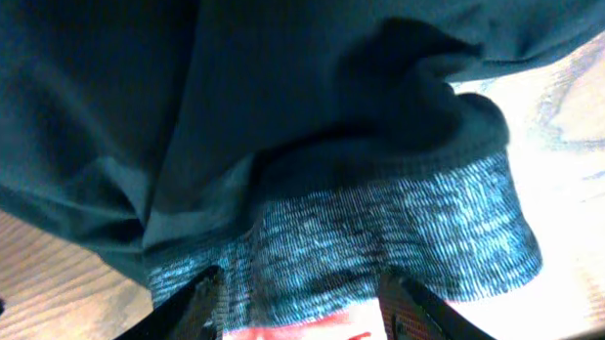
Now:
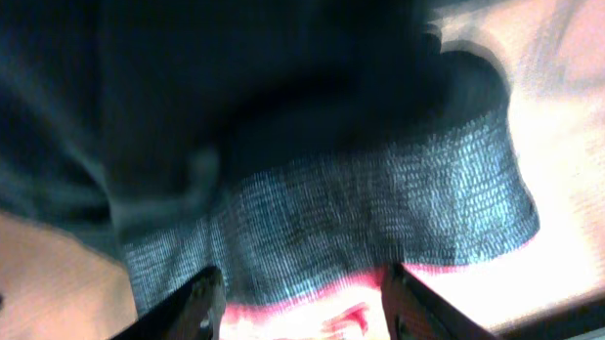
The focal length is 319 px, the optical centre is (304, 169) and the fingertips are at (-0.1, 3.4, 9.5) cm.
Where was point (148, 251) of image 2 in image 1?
[174, 269]
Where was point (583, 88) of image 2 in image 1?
[580, 148]
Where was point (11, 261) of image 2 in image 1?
[17, 266]
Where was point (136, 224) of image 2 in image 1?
[165, 244]
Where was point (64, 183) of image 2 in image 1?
[99, 200]
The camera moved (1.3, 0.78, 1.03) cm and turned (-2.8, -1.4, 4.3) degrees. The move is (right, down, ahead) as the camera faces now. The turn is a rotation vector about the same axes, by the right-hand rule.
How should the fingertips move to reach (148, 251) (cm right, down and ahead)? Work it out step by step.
Match in image 1: (174, 269)
Lens distortion: small
Without the rotation = (174, 269) rotated by (2.8, 1.4, -4.3) degrees = (192, 260)
Disparity in x = 192 − 148 = 44 px
Pixels from centre = 192 − 304 = -112 px
Depth = (focal length × move right − pixels from centre × move ahead) / disparity = (319 × 1.3 − (-112) × 1.03) / 44 = (414.7 − (-115.36)) / 44 = 530.06 / 44 = 12.0 cm
Right of the camera = (x − centre x) × depth / focal length = (148 − 304) × 12.0 / 319 = -5.9 cm
Down from the camera = (y − centre y) × depth / focal length = (251 − 169) × 12.0 / 319 = 3.1 cm
From the fingertips = (right, down, depth) − fingertips = (-5.9, 3.1, 12.0) − (-0.1, 3.4, 9.5) = (-5.8, -0.3, 2.5) cm
Between the fingers? no
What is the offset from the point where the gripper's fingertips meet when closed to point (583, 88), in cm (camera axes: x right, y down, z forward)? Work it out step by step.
Match in image 1: (580, 148)
Lens distortion: small
Without the rotation = (580, 148) rotated by (2.8, 1.4, -4.3) degrees = (593, 110)
Disparity in y = 110 − 88 = 22 px
Pixels from centre = 110 − 169 = -59 px
Depth = (focal length × move down − pixels from centre × move ahead) / disparity = (319 × 0.78 − (-59) × 1.03) / 22 = (248.82 − (-60.77)) / 22 = 309.59 / 22 = 14.1 cm
Right of the camera ≈ 12.5 cm
Down from the camera ≈ -3.6 cm
From the fingertips = (right, down, depth) − fingertips = (12.5, -3.6, 14.1) − (-0.1, 3.4, 9.5) = (12.6, -7.0, 4.6) cm
Between the fingers? no
